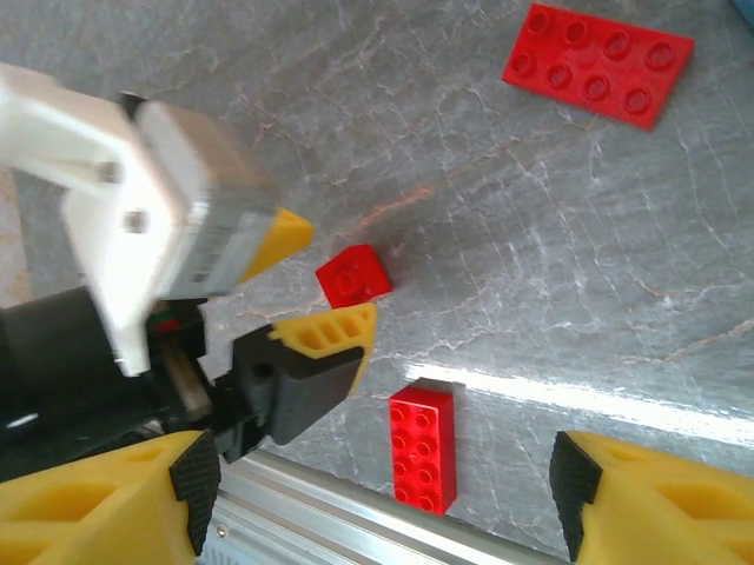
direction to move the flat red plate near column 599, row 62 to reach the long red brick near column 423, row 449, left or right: left
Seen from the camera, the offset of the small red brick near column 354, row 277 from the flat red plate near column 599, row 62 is 10cm to the left, 8cm down and 8cm forward.
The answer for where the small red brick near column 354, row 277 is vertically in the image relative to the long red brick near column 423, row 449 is up.
